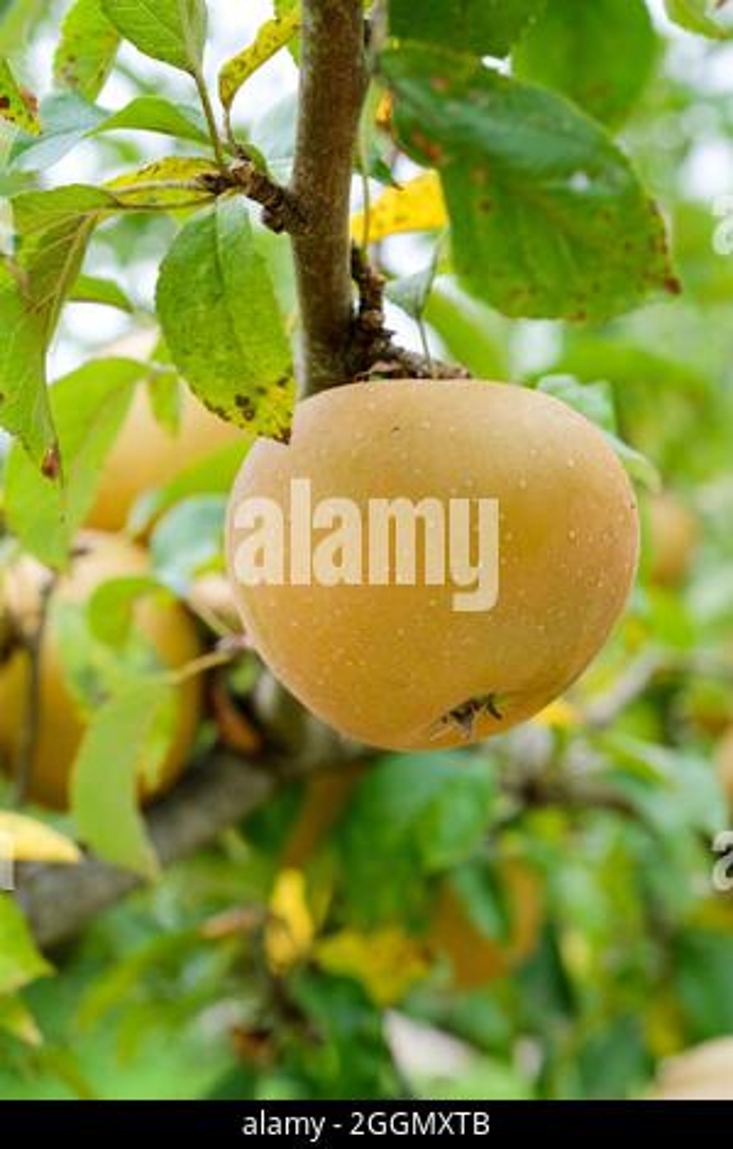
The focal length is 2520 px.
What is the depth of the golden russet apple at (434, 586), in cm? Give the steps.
Opposite edges: (226, 557), (639, 557)
Real span: about 7.2 cm
Apparent span = 639 - 226 = 413 px
Distance = focal length * real span / apparent span = 2520 * 7.2 / 413 = 43.9 cm
